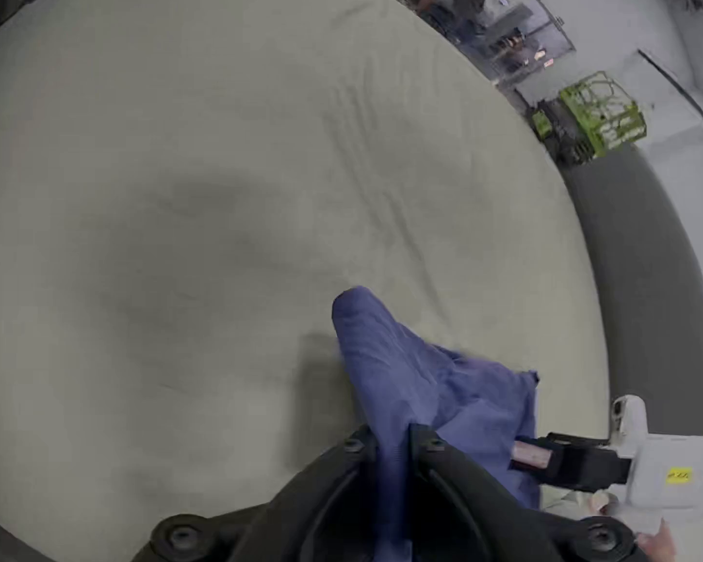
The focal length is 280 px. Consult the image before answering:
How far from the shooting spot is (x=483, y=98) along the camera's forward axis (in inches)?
26.28

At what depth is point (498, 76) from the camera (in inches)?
178.67

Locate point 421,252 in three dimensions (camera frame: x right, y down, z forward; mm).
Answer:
(69, -29, 268)

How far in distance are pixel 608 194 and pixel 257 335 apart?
154.6cm

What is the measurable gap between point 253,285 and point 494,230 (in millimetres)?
356

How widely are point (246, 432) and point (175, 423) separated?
44 millimetres

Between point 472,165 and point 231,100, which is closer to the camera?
point 231,100

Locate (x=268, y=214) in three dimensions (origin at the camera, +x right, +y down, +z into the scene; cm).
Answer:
(-6.1, -4.9, 19.5)

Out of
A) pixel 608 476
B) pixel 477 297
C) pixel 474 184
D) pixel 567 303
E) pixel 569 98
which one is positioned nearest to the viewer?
pixel 608 476

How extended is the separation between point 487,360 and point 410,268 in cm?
13.8

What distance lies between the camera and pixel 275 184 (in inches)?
8.04

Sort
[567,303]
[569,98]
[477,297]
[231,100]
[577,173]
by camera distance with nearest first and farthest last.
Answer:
1. [231,100]
2. [477,297]
3. [567,303]
4. [577,173]
5. [569,98]

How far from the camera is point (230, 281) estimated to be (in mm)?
167

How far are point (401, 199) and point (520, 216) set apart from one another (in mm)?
347

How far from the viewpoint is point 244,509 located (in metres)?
0.121

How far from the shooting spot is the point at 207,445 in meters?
0.129

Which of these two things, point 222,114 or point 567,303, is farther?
point 567,303

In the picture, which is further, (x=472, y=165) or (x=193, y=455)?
(x=472, y=165)

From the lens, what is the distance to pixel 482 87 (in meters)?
0.735

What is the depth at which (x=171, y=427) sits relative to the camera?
12.2cm

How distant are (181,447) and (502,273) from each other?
40.6 cm

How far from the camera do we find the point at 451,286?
0.914 ft

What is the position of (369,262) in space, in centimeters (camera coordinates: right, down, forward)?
(1.5, -1.6, 23.0)
